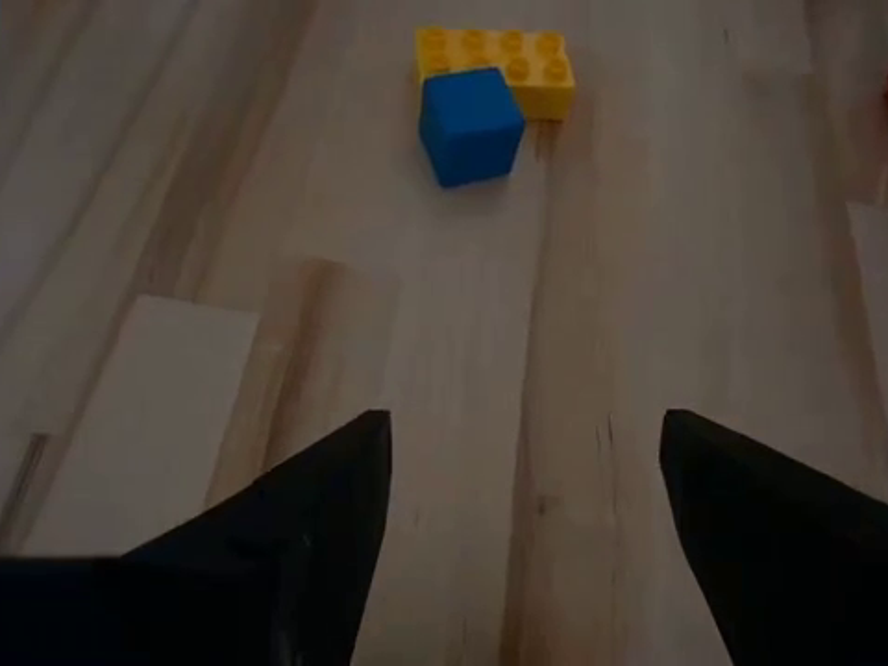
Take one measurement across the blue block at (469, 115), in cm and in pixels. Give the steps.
Real span ≈ 4.0 cm
Edges: (460, 72), (483, 179)
Span in the image = √((483 - 460)² + (179 - 72)²) = 109 px
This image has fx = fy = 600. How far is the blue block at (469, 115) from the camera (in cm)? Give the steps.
Distance = focal length × real span / span in the image = 600 × 4.0 / 109 = 22.0 cm
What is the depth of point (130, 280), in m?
0.202
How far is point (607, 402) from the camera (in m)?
0.210
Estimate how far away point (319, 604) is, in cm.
7.2
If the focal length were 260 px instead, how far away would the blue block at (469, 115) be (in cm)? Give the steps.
Distance = focal length × real span / span in the image = 260 × 4.0 / 109 = 9.5 cm
